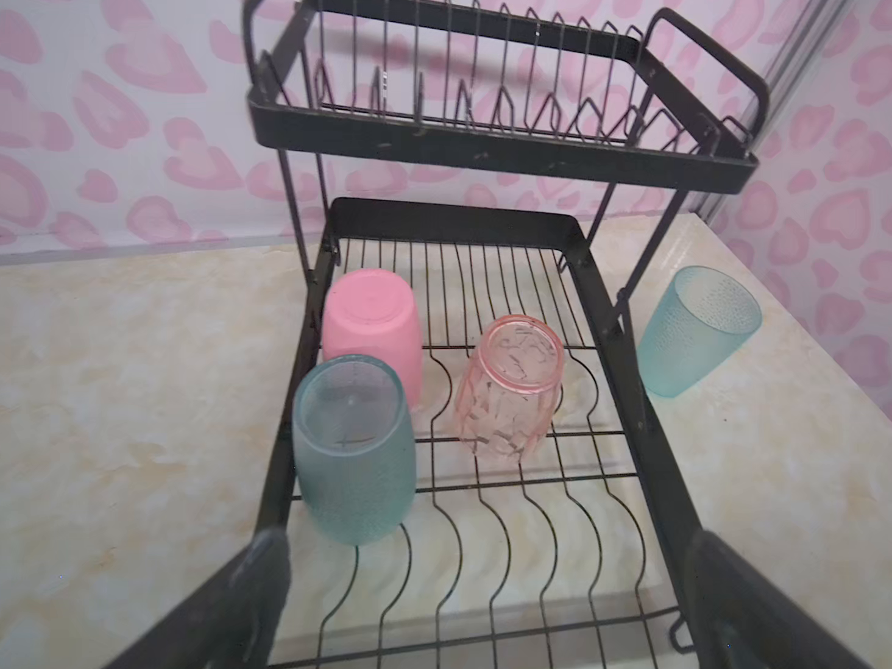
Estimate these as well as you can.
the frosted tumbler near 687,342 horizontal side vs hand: Right.
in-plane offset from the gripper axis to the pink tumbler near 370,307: Left 7cm; down 3cm.
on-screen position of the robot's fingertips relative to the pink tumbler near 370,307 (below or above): Below.
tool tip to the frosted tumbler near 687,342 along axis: 25cm.
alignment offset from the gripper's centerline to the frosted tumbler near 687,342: Right 18cm; down 9cm.
